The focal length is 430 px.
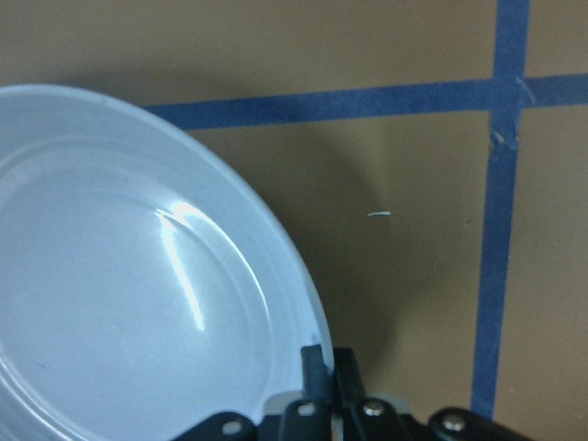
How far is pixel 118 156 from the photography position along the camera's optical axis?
0.172 metres

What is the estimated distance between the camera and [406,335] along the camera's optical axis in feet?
0.581

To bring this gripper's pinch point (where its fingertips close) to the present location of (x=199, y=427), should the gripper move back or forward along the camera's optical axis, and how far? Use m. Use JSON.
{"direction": "back", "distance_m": 0.055}

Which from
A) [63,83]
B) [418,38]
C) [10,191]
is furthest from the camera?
[10,191]

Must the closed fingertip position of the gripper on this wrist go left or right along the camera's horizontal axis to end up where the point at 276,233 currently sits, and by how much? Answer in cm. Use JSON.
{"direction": "left", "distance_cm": 1.9}

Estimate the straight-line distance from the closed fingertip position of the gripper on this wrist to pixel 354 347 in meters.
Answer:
0.026

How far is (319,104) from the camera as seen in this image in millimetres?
152

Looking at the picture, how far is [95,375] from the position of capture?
0.688ft

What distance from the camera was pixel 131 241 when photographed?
0.183m

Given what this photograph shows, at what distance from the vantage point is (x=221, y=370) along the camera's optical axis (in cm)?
19.7

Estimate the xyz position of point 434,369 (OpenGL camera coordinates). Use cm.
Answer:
(5.8, -6.3, -18.1)

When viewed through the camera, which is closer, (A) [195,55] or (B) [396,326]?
(A) [195,55]

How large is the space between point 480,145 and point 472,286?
0.055m

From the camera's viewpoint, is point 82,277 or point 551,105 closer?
point 551,105

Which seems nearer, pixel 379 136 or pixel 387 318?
pixel 379 136

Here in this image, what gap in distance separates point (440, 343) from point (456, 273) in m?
0.032

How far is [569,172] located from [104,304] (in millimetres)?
197

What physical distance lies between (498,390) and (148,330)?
15.6cm

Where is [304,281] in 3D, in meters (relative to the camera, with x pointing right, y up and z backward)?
(0.003, -0.023, -0.160)

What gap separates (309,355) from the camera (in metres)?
0.149

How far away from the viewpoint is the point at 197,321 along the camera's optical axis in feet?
0.627

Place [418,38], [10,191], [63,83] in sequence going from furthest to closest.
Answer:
[10,191], [63,83], [418,38]

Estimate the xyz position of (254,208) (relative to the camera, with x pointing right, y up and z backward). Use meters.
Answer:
(-0.016, 0.005, -0.163)

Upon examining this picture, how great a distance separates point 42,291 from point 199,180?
9.8cm

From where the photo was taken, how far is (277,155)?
0.160 metres

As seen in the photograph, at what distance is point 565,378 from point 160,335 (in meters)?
0.175

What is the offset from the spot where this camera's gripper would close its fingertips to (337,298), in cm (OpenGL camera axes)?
(0.5, 2.6, -1.5)
